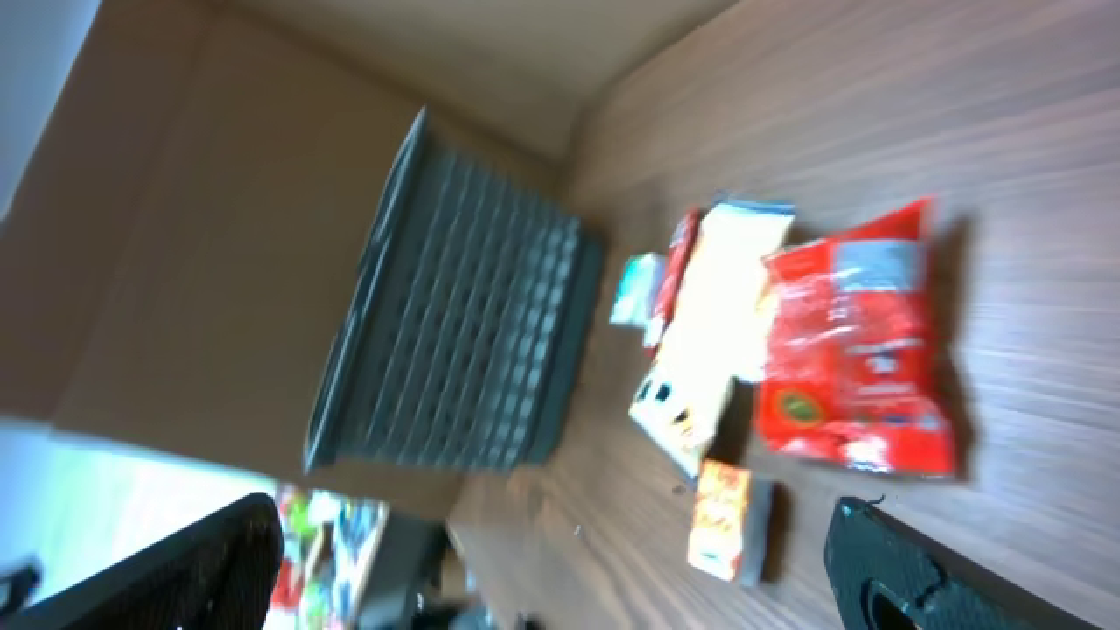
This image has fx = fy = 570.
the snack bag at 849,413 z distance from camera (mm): 321
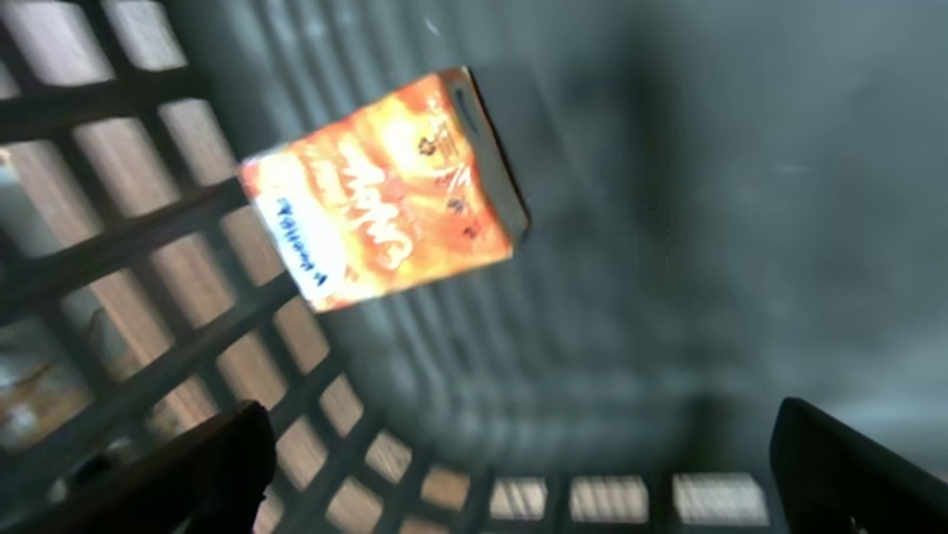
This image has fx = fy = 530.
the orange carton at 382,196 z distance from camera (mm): 149
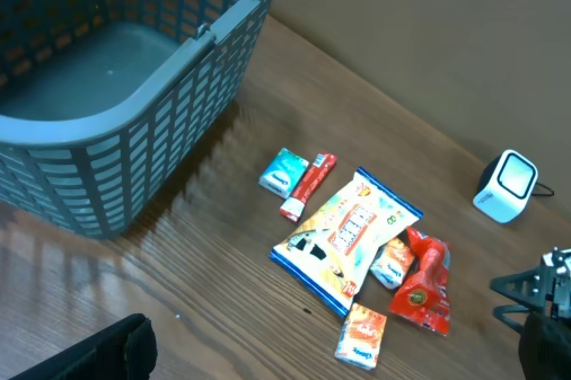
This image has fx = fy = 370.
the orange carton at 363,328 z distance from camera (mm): 500
